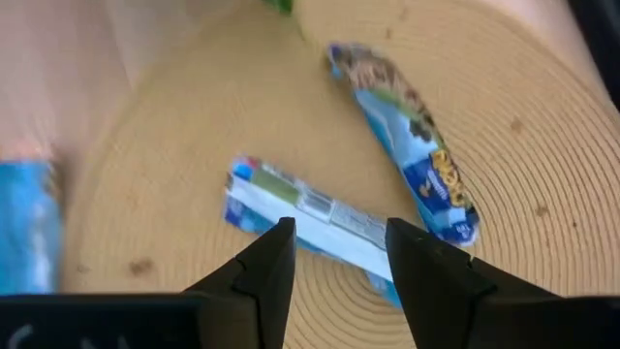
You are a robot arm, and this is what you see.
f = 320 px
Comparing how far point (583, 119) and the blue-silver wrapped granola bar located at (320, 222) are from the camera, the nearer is the blue-silver wrapped granola bar located at (320, 222).
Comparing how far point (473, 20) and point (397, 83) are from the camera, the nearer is point (397, 83).
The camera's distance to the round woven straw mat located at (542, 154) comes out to eight inches.
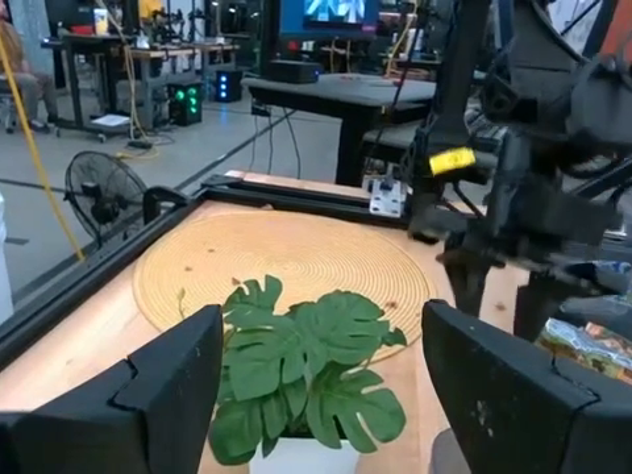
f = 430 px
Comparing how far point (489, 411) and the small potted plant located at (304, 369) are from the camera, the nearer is point (489, 411).
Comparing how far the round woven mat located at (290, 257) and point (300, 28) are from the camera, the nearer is the round woven mat located at (290, 257).
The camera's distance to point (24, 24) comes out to one hundred forty-six inches.
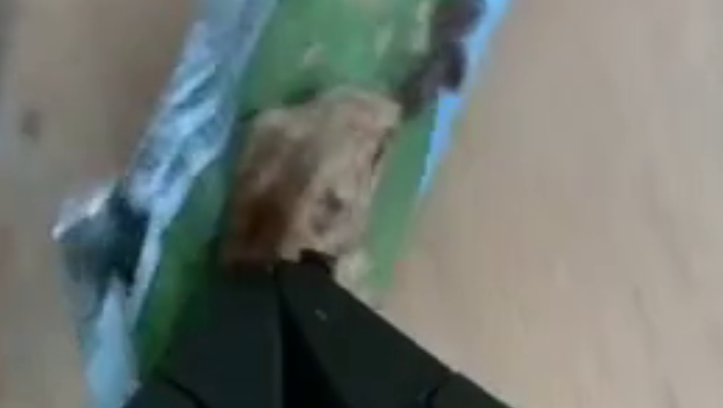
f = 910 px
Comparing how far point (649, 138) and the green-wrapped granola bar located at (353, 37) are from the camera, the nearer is the green-wrapped granola bar located at (353, 37).
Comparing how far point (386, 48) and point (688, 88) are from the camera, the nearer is point (386, 48).
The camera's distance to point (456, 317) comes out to five inches.
